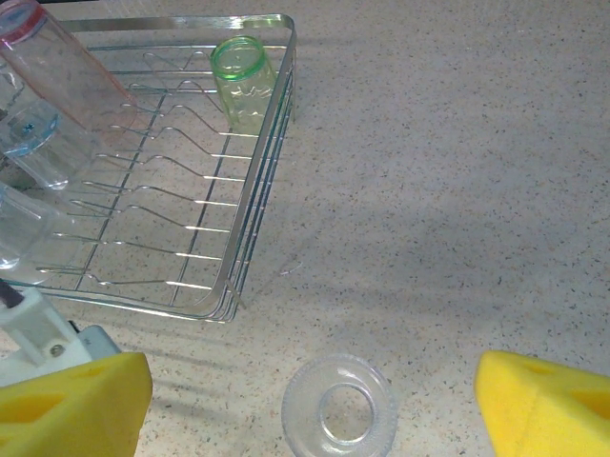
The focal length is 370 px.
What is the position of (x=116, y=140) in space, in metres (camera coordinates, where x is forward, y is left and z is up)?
(0.469, 0.240, 0.117)

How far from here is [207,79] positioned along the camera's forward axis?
1.687 feet

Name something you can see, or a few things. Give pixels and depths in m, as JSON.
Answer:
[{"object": "green cup", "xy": [243, 77], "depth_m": 0.356}]

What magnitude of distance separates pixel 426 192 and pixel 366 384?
0.214 m

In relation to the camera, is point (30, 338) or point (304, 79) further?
point (304, 79)

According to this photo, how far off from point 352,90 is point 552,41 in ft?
0.802

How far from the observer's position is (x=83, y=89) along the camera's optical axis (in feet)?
1.304

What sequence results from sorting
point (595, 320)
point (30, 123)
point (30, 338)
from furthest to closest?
point (30, 123)
point (595, 320)
point (30, 338)

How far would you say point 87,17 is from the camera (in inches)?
25.17

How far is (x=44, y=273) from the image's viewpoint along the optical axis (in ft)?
1.317

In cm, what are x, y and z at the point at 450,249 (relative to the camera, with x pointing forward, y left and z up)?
(35.1, -13.6, -1.7)

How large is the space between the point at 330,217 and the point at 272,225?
0.062 metres

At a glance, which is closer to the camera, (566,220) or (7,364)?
(7,364)

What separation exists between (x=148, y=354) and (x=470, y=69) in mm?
476

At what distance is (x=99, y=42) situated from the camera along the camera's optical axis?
0.600m

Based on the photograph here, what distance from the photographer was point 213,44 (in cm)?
54.6

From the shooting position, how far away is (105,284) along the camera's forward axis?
0.396 m

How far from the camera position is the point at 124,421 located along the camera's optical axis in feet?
0.270
